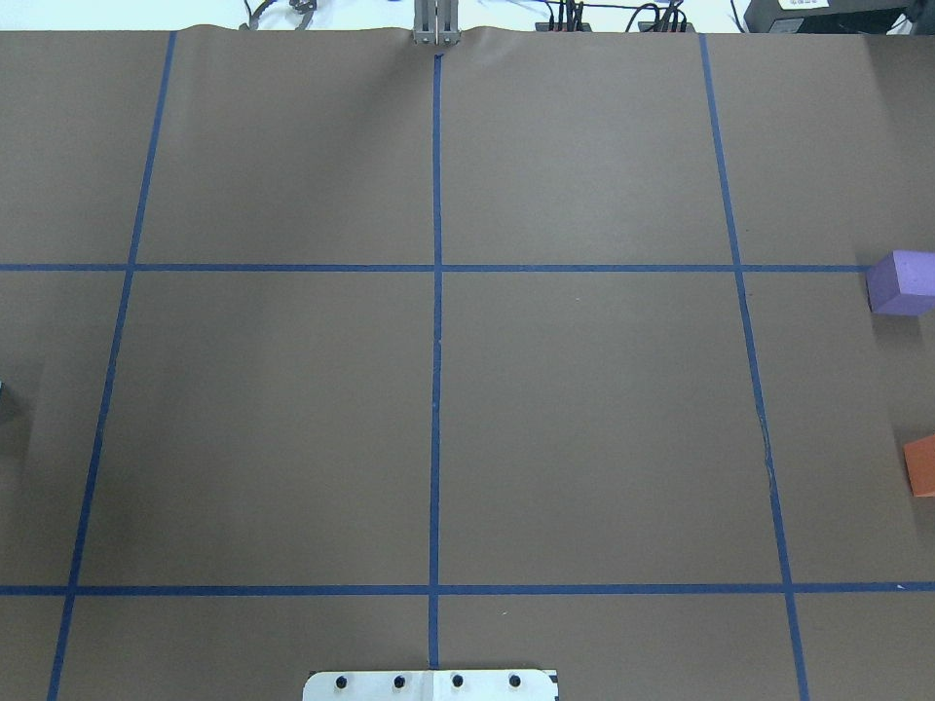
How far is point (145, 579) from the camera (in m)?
0.759
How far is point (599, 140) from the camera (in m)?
0.977
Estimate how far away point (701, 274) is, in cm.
90.0
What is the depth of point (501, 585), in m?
0.761
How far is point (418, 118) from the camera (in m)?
0.986
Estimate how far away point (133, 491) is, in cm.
79.1
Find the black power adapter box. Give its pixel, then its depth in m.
(763, 17), 1.142 m
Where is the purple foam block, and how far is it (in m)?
(898, 283), 0.838 m
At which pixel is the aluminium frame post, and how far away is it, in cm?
(435, 22), 98.7 cm
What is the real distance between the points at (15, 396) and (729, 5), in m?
1.275
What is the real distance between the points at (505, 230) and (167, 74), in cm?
56.0
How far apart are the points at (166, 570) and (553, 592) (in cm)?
43.4
